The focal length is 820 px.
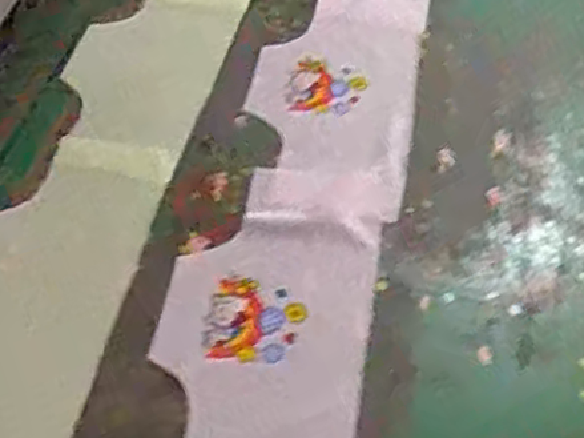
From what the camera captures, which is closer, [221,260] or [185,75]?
[221,260]

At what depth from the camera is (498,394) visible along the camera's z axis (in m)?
0.633

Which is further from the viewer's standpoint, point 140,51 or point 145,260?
point 140,51

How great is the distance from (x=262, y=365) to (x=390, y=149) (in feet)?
0.838

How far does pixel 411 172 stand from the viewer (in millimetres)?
772

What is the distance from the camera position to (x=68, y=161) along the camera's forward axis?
75.7cm

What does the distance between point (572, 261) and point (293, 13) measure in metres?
0.419

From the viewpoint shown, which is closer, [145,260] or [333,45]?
[145,260]

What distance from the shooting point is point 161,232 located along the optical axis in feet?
2.345

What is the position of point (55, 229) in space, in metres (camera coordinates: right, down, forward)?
(-0.202, 0.009, 0.714)

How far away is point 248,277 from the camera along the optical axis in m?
0.693

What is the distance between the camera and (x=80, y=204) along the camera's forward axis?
0.729 m

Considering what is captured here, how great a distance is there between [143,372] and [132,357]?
15 millimetres

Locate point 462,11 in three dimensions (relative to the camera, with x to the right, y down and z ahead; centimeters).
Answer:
(19.4, -23.7, 92.5)

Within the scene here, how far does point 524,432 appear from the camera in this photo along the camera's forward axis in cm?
61.2

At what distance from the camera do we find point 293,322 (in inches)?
26.54

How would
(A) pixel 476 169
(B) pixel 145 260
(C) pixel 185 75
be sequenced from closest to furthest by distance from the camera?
1. (B) pixel 145 260
2. (A) pixel 476 169
3. (C) pixel 185 75

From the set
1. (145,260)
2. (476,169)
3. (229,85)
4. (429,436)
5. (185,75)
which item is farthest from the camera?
(185,75)

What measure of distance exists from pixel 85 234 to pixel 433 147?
1.095ft

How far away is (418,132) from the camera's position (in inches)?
31.67

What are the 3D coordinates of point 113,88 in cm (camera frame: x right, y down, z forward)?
(-20.2, -14.8, 94.0)

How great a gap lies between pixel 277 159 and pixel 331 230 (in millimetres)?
99

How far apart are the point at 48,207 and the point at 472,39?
1.592ft
